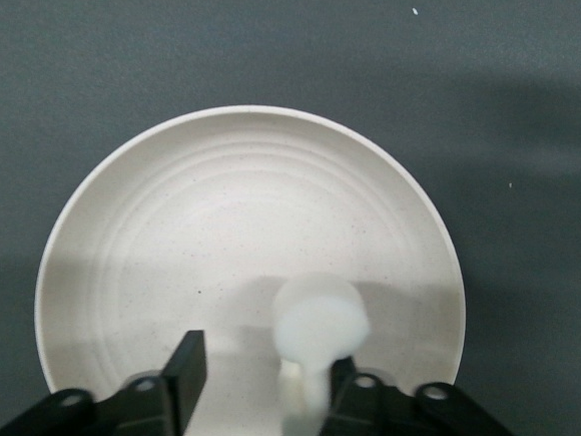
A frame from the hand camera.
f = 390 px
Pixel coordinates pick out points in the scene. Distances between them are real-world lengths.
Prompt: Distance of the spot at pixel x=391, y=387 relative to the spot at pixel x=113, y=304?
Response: approx. 14.3 cm

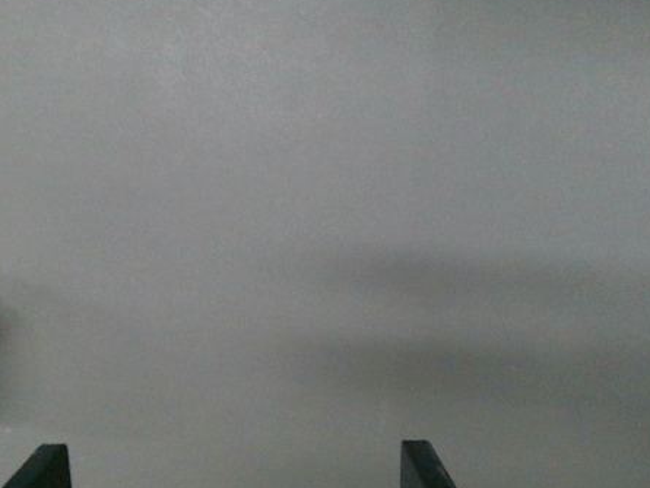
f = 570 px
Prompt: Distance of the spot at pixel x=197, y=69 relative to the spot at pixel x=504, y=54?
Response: approx. 25.1 cm

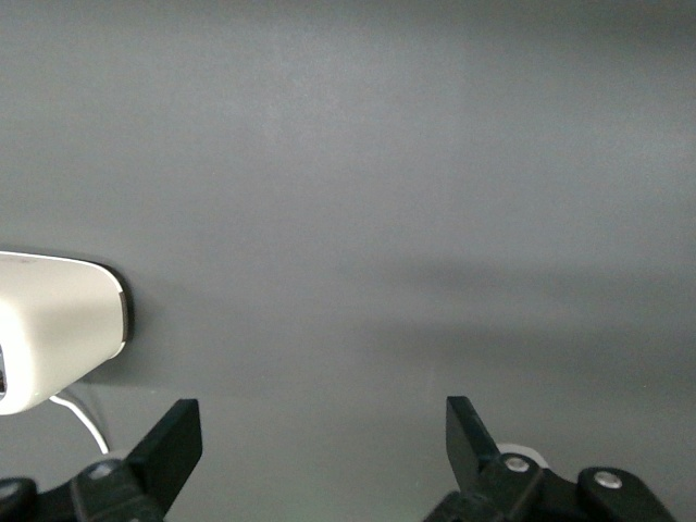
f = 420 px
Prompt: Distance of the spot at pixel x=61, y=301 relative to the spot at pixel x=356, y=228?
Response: approx. 33.5 cm

